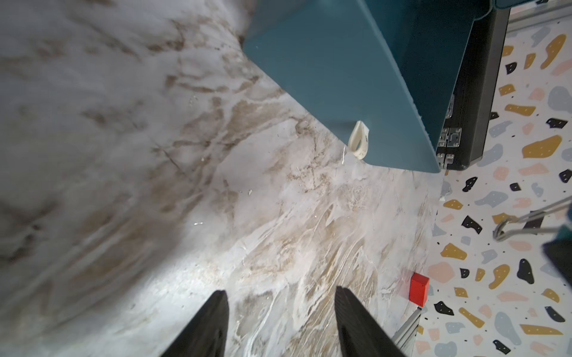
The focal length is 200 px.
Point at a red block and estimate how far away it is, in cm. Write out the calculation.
Pixel: (420, 281)
Opposite edges: (417, 304), (420, 274)
Apparent size = sqrt((420 - 417)**2 + (304 - 274)**2) = 30 px
Actual size ~ 6.5 cm
Distance from the camera = focal length * actual size / apparent size = 200 * 6.5 / 30 = 43.3 cm
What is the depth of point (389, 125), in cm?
13.2
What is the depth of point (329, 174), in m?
0.184
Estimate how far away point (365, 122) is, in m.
0.139
